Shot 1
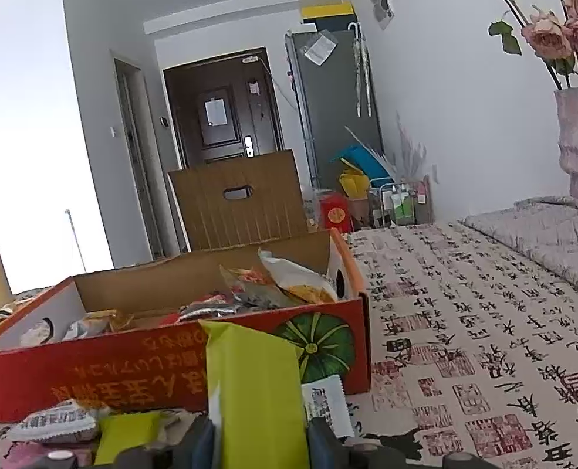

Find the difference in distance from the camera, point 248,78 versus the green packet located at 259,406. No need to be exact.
4.6 m

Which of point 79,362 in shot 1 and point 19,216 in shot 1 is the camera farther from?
Point 19,216 in shot 1

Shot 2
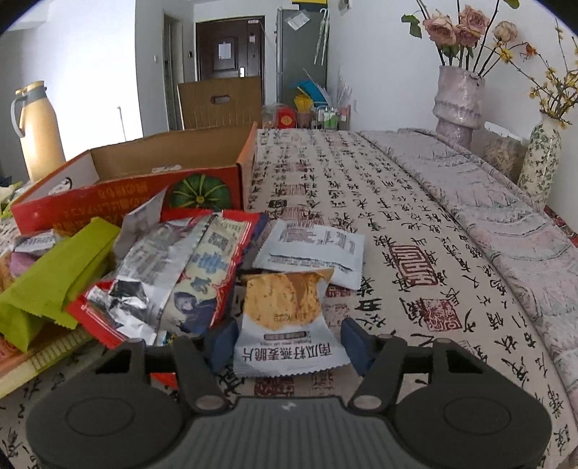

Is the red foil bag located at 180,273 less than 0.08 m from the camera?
No

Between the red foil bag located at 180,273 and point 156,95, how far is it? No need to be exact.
3.4 m

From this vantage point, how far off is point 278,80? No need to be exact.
2.5 m

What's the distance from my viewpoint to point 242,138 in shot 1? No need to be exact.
4.8 m

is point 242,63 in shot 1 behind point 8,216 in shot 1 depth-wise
Yes

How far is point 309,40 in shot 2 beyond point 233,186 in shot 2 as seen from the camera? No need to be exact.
2.0 m

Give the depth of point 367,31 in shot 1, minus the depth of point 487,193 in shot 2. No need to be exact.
2.4 m

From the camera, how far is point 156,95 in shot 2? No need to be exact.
2.5 m

